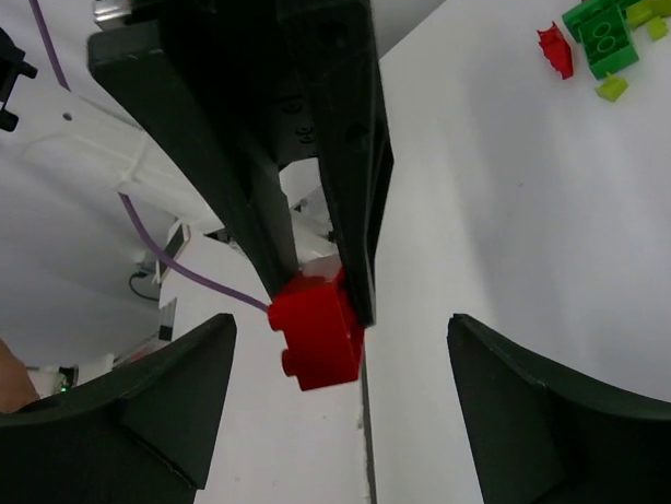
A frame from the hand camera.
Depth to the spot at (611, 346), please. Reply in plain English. I'd estimate 29.1 cm.
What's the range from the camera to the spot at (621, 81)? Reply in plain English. Somewhere near 33.5 cm.
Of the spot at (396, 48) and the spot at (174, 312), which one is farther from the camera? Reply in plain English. The more distant is the spot at (174, 312).
